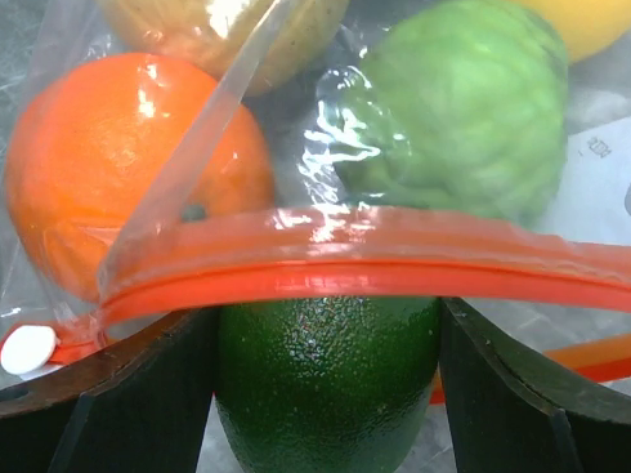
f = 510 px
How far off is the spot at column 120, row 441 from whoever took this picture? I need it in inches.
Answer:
It's 3.3 in away.
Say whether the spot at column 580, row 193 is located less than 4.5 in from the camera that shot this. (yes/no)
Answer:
no
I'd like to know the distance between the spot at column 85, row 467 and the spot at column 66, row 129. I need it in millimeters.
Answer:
Estimated: 98 mm.
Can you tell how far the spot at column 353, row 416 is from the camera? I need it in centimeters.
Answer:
It's 11.7 cm away.
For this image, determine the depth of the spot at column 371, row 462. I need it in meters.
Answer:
About 0.123 m from the camera.
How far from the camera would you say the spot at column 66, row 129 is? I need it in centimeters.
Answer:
Looks like 14.1 cm.
